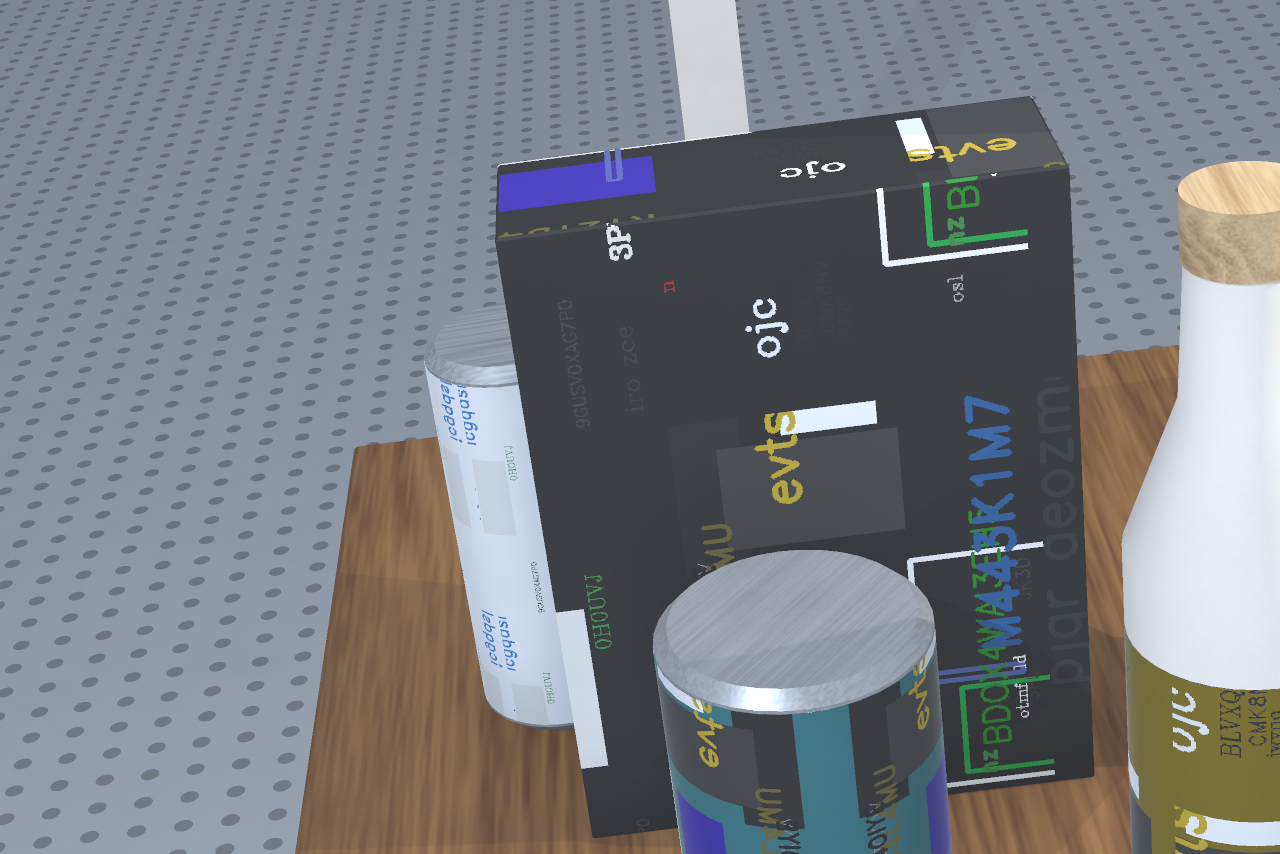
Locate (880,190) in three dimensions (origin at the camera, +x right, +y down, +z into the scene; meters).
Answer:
(0.064, -0.063, 0.646)

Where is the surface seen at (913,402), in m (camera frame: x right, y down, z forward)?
(0.076, -0.007, 0.676)

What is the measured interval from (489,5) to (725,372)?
3.234 meters

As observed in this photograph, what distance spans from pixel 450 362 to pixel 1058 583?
19.3 cm

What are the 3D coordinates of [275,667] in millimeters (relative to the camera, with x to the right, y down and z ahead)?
(-331, 218, 2209)

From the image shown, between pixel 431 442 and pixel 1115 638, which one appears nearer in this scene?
pixel 1115 638

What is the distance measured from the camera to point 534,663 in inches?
30.66

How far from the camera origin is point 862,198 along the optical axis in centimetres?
64.6

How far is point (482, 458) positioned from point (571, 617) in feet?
0.222

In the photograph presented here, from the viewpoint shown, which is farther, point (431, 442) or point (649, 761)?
point (431, 442)

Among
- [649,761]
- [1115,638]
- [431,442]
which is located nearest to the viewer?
[649,761]

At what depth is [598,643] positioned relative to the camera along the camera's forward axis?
0.709 m

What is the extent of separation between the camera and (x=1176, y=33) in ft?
10.990

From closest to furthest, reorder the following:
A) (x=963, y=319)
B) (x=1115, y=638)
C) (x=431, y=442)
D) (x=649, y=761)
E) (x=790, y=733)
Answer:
(x=790, y=733) < (x=963, y=319) < (x=649, y=761) < (x=1115, y=638) < (x=431, y=442)

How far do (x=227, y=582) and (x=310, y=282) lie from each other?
0.690 m

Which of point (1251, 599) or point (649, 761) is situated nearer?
point (1251, 599)

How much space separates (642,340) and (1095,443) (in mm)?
307

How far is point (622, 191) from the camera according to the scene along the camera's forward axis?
0.666m

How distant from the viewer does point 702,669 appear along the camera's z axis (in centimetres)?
61.9

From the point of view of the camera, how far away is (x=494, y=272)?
9.584ft

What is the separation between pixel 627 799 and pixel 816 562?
12.0cm

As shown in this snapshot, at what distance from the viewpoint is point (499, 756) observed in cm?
78.6

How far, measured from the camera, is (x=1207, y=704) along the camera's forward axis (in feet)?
1.907
